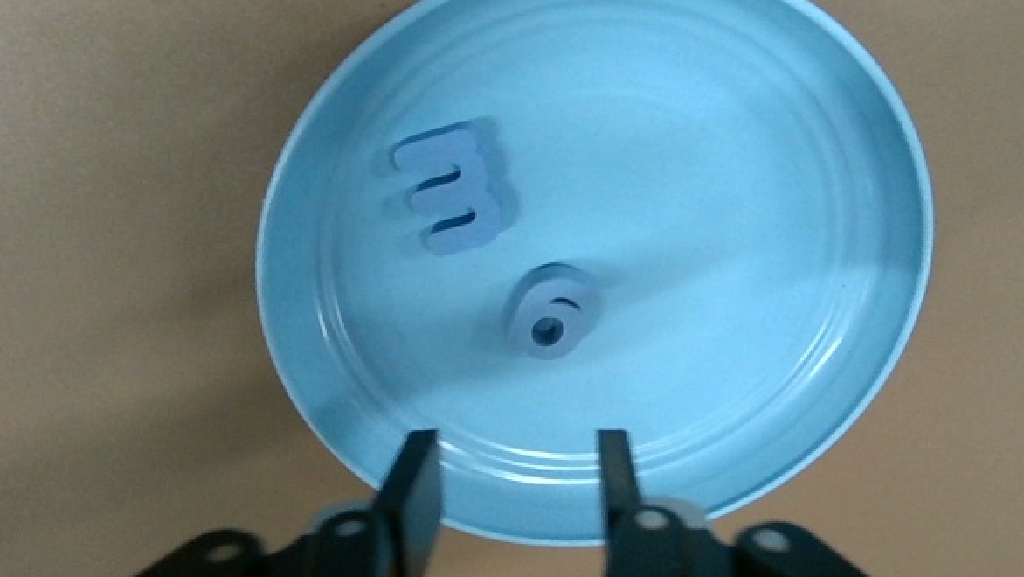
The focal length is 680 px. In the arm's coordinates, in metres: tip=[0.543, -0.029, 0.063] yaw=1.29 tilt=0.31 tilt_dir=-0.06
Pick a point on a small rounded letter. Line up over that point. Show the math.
Small rounded letter: pixel (551, 312)
Where the gripper would land: (514, 322)
Gap right in the picture ≈ 0.012 m
Gap up in the picture ≈ 0.004 m
Picture right, in the arm's axes = (cos(yaw), sin(yaw)) = (cos(1.29), sin(1.29)) = (0.277, 0.961)
Picture up, in the arm's axes = (-sin(yaw), cos(yaw)) = (-0.961, 0.277)
Move = gap right * picture right + gap up * picture up = 0.012 * (0.277, 0.961) + 0.004 * (-0.961, 0.277) = (-0.001, 0.013) m
Target = tip + move = (0.543, -0.029) + (-0.001, 0.013) = (0.542, -0.016) m
Length of the move = sqrt((-0.001)^2 + 0.013^2) = 0.013 m
Lined up to begin with (within 0.02 m)? 0.013 < 0.02, so yes
